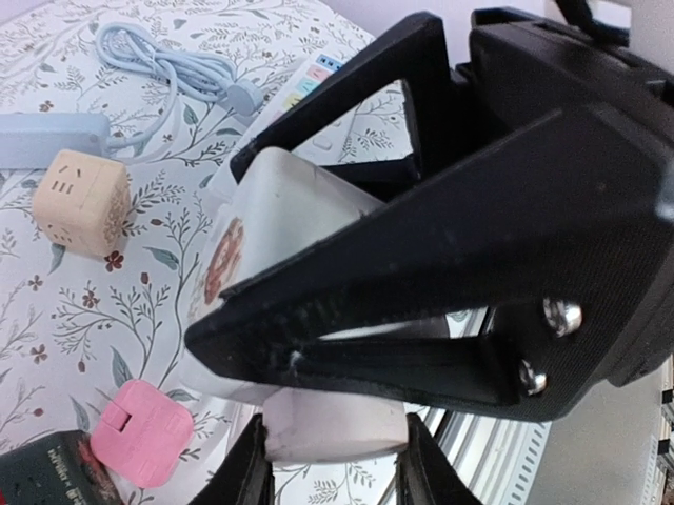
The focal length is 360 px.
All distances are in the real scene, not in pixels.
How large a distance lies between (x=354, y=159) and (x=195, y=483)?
13.39 inches

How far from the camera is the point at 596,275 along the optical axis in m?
0.03

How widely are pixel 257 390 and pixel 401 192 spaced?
3.06 inches

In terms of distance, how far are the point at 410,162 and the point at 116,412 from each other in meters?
0.23

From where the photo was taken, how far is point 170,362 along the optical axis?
0.23 m

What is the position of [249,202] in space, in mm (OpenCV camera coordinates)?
(-19, -10, 80)

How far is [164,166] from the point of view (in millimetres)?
294

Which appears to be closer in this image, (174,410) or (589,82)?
(589,82)

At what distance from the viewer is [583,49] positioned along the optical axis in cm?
5.2

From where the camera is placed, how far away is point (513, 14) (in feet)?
0.27

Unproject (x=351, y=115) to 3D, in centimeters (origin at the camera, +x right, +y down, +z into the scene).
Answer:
(2.1, -16.2, 41.9)

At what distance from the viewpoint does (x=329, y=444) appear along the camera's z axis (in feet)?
0.23

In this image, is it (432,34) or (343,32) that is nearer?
(432,34)

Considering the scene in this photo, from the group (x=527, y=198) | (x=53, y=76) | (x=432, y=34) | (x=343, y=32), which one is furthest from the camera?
(x=343, y=32)

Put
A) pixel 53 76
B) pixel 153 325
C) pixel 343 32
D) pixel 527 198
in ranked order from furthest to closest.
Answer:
1. pixel 343 32
2. pixel 53 76
3. pixel 153 325
4. pixel 527 198

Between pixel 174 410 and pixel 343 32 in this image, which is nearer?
pixel 174 410

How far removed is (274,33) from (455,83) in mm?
455

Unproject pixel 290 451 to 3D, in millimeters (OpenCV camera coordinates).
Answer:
(-10, 47, 72)

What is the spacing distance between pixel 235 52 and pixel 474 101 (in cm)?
40.3

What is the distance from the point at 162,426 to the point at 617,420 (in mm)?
585

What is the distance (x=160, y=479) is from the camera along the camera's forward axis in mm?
178

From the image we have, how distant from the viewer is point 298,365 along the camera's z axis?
64mm

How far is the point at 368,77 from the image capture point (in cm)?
9.1
